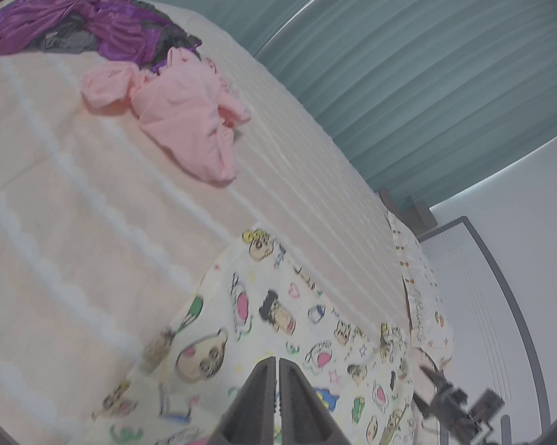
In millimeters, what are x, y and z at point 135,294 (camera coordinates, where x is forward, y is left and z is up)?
(149, 121, -57)

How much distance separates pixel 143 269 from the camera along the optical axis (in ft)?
0.54

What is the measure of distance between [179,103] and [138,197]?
5.21 inches

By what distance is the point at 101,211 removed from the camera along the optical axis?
16.3 cm

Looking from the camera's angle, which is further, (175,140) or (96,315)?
(175,140)

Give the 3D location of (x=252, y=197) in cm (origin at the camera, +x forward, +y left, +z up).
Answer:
(33.3, 4.1, 4.0)

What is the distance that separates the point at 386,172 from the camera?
4.839 feet

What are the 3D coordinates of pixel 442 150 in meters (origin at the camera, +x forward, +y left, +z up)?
(1.254, -1.152, 0.550)

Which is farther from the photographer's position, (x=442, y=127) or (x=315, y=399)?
(x=442, y=127)

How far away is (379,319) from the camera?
44.9 cm

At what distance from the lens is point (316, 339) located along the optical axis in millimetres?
265

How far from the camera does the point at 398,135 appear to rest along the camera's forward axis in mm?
1291

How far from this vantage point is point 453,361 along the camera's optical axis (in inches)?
25.58

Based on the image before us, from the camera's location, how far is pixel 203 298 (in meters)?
0.18

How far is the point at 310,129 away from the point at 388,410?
972 millimetres

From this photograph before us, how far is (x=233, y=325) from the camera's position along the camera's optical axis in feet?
0.60

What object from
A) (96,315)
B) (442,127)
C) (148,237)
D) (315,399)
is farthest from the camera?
(442,127)

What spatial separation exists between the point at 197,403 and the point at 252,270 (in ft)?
0.52

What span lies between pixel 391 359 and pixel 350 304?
0.569 ft

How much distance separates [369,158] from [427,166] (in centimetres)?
45.6

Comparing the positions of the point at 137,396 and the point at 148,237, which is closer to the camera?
the point at 137,396

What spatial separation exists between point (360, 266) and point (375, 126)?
3.851 ft

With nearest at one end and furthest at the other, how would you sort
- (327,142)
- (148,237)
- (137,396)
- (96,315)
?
(137,396)
(96,315)
(148,237)
(327,142)
